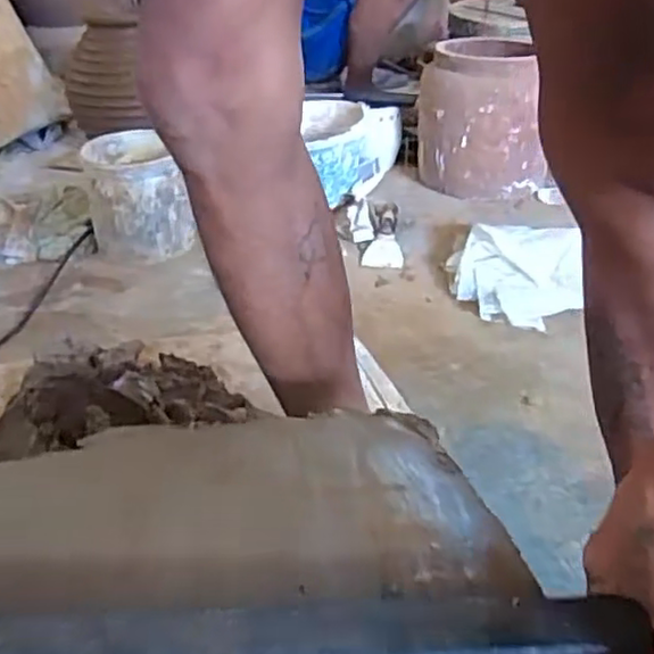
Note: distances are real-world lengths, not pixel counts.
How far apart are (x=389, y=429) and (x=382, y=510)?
0.067 meters

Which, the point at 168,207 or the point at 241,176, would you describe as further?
the point at 168,207

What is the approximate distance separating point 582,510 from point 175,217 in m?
0.753

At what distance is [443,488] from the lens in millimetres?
450

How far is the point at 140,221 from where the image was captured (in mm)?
1132

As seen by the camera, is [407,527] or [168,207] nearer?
[407,527]

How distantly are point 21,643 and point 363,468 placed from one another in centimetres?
20.6

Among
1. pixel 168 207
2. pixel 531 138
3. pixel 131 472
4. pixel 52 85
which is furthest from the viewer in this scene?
pixel 52 85

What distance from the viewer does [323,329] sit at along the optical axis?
1.843 feet

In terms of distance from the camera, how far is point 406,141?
61.29 inches

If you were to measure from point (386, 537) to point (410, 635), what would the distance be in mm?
77

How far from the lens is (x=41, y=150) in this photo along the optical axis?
167.1 centimetres

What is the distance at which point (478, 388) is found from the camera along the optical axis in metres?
0.927

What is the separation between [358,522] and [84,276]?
2.910 ft

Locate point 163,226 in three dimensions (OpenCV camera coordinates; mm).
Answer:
(-268, -164, 1153)

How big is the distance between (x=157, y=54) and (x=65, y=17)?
1.651 m

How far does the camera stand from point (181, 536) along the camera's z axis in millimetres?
410

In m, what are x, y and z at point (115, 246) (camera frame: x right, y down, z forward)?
(-0.345, -0.133, 1.154)

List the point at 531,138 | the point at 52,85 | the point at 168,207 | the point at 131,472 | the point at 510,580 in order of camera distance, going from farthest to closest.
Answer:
the point at 52,85
the point at 531,138
the point at 168,207
the point at 131,472
the point at 510,580

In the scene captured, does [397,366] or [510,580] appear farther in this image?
[397,366]

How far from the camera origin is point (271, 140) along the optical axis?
0.469 meters

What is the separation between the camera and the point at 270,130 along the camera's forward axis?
0.462 metres

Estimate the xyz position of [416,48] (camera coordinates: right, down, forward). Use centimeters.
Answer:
(27.8, -86.4, 214.0)
